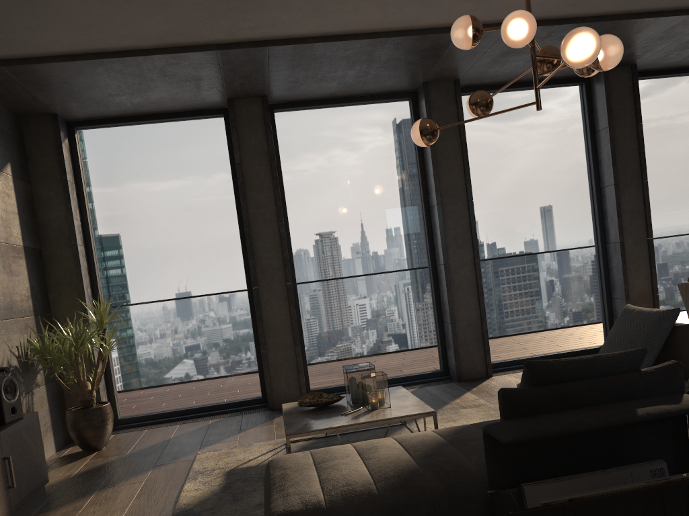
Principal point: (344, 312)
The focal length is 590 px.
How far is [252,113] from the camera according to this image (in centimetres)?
567

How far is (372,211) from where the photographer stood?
6140mm

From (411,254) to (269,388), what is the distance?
2005 mm

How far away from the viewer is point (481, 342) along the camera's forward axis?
6079 millimetres

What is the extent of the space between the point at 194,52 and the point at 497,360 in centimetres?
419

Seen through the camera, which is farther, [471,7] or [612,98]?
[612,98]

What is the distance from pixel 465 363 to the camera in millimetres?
6065

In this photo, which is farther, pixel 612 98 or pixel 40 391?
pixel 612 98

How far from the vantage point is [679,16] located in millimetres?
4950

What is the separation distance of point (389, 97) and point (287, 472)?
4526mm

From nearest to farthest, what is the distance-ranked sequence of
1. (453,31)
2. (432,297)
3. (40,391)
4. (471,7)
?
(453,31) < (471,7) < (40,391) < (432,297)

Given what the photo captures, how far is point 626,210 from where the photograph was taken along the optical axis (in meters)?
6.23

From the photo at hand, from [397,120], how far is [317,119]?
0.84 meters

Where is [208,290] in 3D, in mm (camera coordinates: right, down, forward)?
(-1365, -219, 5951)

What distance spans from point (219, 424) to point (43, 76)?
3.20 m

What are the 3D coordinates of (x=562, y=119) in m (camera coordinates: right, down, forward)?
(2.34, -2.07, 6.37)

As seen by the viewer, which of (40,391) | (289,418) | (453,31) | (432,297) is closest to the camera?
(453,31)

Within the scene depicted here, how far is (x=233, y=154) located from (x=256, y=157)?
0.33 m

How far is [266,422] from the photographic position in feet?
17.4

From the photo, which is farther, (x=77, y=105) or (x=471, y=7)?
(x=77, y=105)

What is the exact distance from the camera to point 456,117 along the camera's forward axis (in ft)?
19.5

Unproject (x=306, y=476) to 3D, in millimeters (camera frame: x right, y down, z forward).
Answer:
(-165, 714, 2578)

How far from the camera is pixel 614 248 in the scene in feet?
20.7
